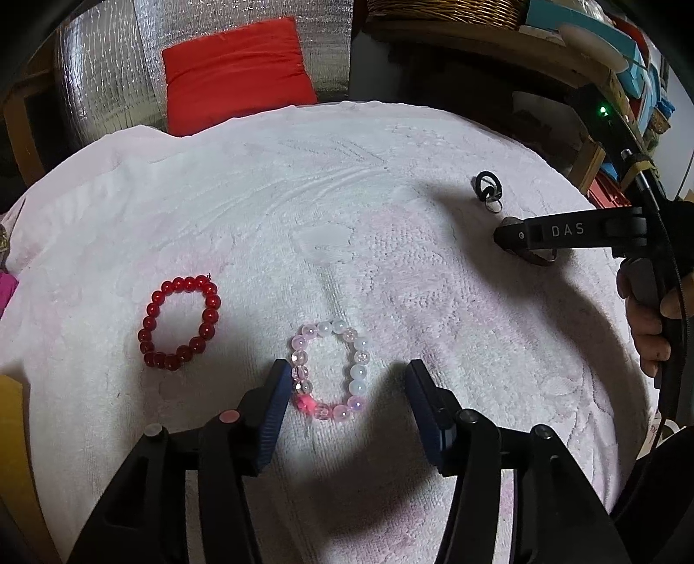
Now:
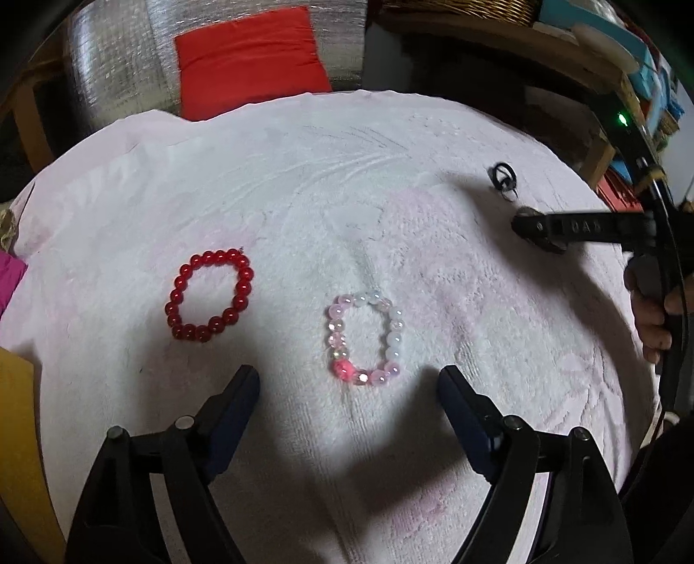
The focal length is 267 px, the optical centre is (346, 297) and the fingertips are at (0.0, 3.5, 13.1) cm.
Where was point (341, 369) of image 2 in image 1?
[302, 405]
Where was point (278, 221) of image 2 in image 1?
[246, 244]
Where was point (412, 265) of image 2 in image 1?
[382, 289]
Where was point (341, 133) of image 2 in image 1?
[320, 147]
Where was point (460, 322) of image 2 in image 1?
[431, 350]
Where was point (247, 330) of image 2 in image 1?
[213, 360]
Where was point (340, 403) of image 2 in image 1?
[303, 436]
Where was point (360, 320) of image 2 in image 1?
[324, 351]
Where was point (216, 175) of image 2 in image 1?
[193, 195]
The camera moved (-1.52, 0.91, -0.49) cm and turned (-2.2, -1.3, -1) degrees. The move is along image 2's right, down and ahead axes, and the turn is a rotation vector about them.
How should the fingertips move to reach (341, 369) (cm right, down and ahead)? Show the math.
Match in image 1: (302, 405)
Lens distortion: too large to triangulate
Depth: about 11.9 cm
Right of the camera = (x - centre x) * depth / focal length = (341 - 346) * 11.9 / 267 = -0.2 cm
Down from the camera = (y - centre y) * depth / focal length = (369 - 297) * 11.9 / 267 = 3.2 cm
Offset = (right, down, depth) - fingertips = (-0.2, 3.2, 11.9) - (0.0, 3.5, 13.1) = (-0.2, -0.3, -1.2) cm
Is that point where the fingertips would close? yes
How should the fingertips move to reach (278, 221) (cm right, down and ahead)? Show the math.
Match in image 1: (246, 244)
Lens distortion: too large to triangulate
Depth: about 17.2 cm
Right of the camera: about -4.6 cm
Down from the camera: about -5.2 cm
Offset = (right, down, depth) - fingertips = (-4.6, -5.2, 17.2) - (0.0, 3.5, 13.1) = (-4.6, -8.7, 4.1) cm
Is that point where the fingertips would close? no
